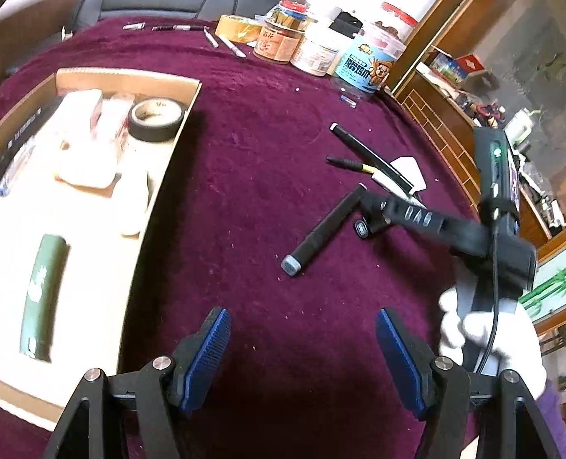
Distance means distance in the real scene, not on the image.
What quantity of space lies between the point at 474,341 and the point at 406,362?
12.0cm

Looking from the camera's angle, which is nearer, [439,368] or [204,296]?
[439,368]

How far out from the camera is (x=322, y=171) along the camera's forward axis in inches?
10.74

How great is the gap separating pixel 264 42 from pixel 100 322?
1.649 feet

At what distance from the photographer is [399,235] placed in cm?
26.4

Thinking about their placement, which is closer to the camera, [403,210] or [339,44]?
[403,210]

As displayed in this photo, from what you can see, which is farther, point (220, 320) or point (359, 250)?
point (359, 250)

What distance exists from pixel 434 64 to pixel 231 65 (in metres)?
1.178

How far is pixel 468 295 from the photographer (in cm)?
15.3

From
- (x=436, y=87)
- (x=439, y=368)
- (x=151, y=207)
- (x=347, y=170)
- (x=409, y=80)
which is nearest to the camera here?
(x=439, y=368)

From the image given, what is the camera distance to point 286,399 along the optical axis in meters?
0.132

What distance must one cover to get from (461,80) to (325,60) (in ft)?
3.479

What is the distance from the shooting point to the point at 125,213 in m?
0.136

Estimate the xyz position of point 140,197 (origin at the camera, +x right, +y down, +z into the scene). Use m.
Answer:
(-0.090, -0.021, 0.144)

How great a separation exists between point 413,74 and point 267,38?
1.225 meters

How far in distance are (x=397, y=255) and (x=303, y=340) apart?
143 mm

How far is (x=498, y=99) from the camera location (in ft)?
2.755

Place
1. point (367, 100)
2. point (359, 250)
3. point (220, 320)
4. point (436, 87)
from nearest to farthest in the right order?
point (220, 320), point (359, 250), point (367, 100), point (436, 87)

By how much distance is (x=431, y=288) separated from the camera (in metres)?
0.238

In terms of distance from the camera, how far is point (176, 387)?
63 mm

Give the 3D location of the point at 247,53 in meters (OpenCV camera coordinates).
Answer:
(-0.076, -0.350, 0.418)

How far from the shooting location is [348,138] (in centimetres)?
32.1

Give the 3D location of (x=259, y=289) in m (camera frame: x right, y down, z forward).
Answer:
(-0.016, 0.040, 0.170)
